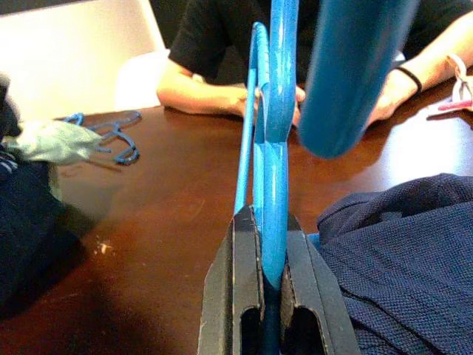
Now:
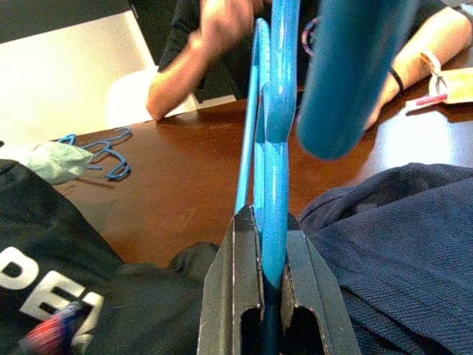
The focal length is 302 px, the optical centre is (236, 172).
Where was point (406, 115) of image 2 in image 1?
[427, 119]
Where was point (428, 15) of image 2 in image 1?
[456, 15]
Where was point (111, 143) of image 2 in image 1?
[120, 126]
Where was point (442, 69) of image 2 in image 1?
[467, 74]
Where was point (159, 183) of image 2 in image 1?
[168, 171]
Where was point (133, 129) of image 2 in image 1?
[142, 113]
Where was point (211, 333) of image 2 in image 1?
on the gripper
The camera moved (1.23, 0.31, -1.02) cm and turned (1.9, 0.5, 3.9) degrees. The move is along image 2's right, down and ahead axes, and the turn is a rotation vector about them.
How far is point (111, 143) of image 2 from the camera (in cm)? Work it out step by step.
Match in image 1: (120, 126)
Lens distortion: small
Without the rotation = (120, 126) rotated by (-1.9, -0.5, -3.9) degrees = (115, 144)
Parallax in x = 115 - 111 = 4 px, too small to triangulate
Depth ≈ 66.1 cm
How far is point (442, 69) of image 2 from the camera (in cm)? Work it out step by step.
Match in image 1: (467, 74)
Lens distortion: small
Without the rotation = (467, 74) rotated by (-1.9, -0.5, -3.9) degrees = (454, 70)
Parallax in x = 454 - 442 = 12 px
Pixels from centre = 454 - 236 = 218 px
Depth = (focal length * move right - pixels from centre * move ahead) / parallax = (302 * 1.23 - 218 * (-1.02)) / 12 = (371.46 - (-222.36)) / 12 = 593.82 / 12 = 49.5 cm
